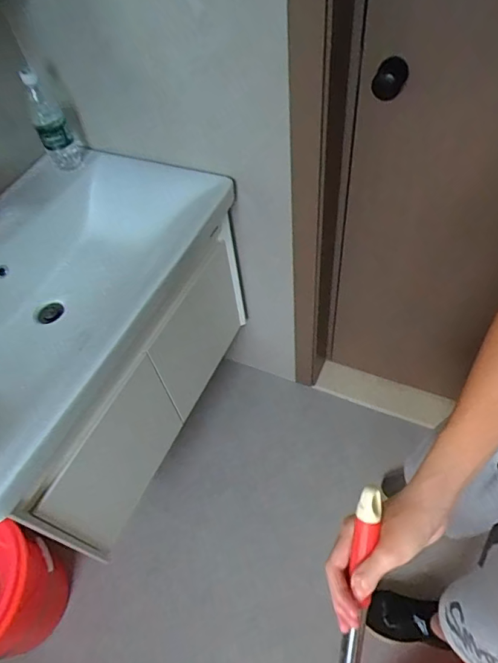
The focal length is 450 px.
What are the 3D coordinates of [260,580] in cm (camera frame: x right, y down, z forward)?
(3.4, 71.1, 127.6)

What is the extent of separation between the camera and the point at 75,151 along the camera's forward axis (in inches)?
41.35

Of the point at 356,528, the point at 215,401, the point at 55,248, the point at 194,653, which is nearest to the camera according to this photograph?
the point at 356,528

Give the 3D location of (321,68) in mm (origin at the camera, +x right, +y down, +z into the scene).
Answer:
(118, -425, 723)

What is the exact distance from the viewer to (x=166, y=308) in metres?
0.94

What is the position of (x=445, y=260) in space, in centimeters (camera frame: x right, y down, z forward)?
(48.3, -17.4, 109.8)

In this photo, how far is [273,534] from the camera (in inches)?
53.13

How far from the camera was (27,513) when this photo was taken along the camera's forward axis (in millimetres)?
732

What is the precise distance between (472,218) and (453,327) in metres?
0.34

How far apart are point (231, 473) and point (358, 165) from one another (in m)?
1.00

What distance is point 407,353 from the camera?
55.12 inches

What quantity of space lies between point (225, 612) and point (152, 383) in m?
0.67

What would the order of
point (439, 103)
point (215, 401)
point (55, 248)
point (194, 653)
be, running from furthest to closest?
point (215, 401), point (194, 653), point (55, 248), point (439, 103)

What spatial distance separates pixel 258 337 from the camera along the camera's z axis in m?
1.47

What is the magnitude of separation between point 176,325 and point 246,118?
0.69m

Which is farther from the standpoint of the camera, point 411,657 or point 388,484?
point 388,484

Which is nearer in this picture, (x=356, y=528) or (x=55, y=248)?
(x=356, y=528)

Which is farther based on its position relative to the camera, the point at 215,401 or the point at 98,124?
the point at 215,401

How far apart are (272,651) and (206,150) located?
4.725ft

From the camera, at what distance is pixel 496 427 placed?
0.42 meters

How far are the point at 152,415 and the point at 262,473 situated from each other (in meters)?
0.44

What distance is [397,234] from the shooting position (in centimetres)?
105.2

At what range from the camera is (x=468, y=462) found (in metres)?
0.43
